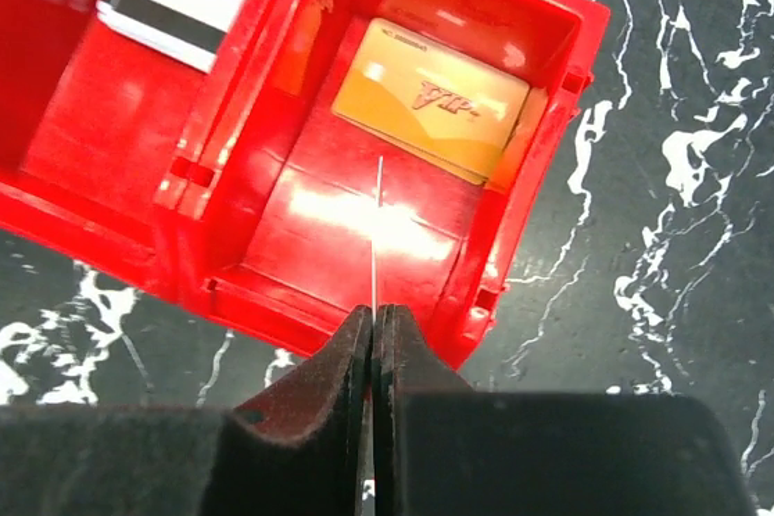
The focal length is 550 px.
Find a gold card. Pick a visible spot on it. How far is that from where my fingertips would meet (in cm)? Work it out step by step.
Where the fingertips would meet: pixel (376, 315), depth ≈ 14.9 cm
Gold card: pixel (425, 96), depth ≈ 27.4 cm
Ahead = object depth − fingertip depth = 27.4 − 14.9 = 12.5 cm
Right of the fingertips ≈ 1.8 cm
Down from the fingertips ≈ -9.6 cm
Total distance = √(ahead² + right² + down²) = √(12.5² + 1.8² + (-9.6)²) = 15.9 cm
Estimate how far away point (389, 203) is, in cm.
27.7
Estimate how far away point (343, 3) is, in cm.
25.4
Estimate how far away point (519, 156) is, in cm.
21.8
